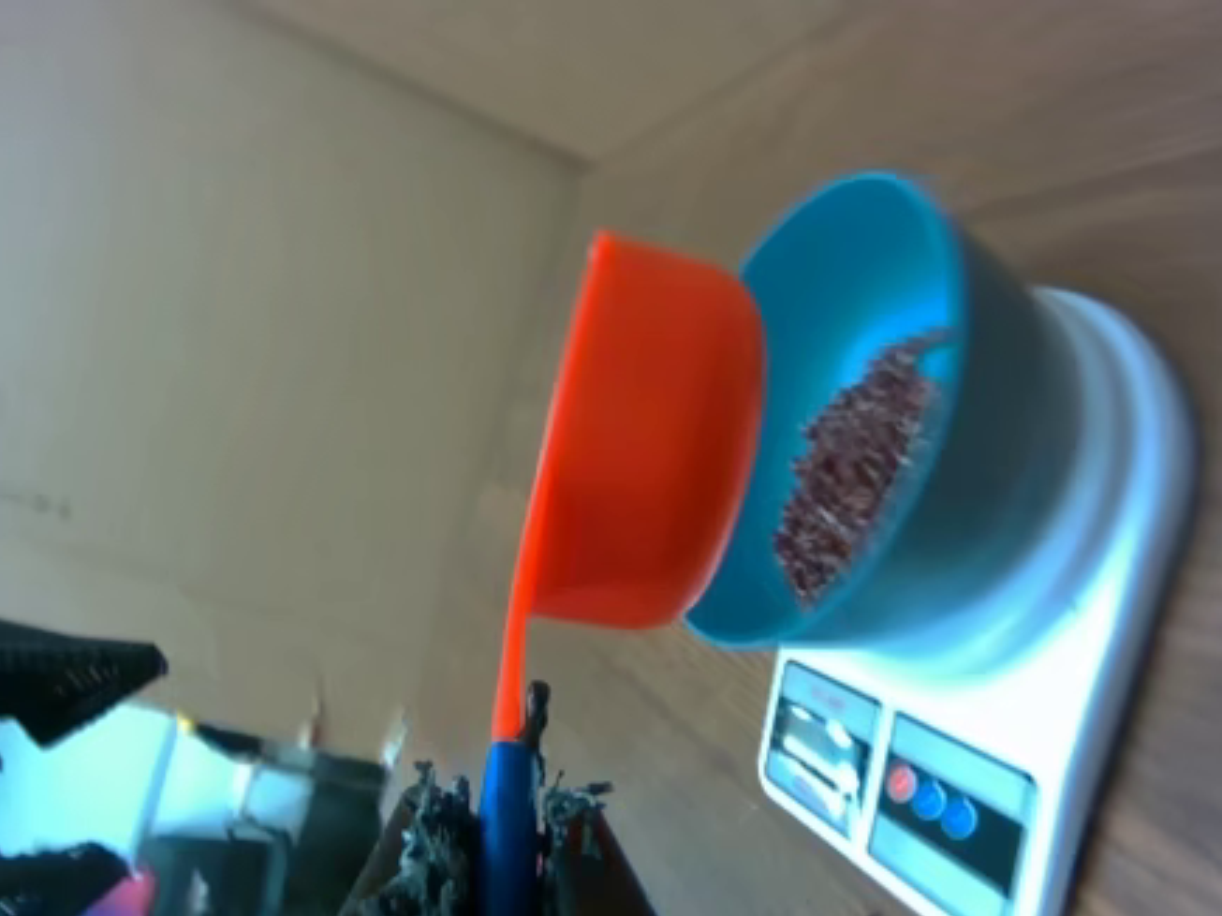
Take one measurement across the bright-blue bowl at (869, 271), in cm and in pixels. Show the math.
Real span ≈ 13.2 cm
Opposite edges: (858, 638), (929, 197)
Span in the image = √((929 - 858)² + (638 - 197)²) = 447 px
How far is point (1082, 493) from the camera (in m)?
0.267
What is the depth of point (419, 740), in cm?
103.8
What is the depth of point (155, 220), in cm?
96.1
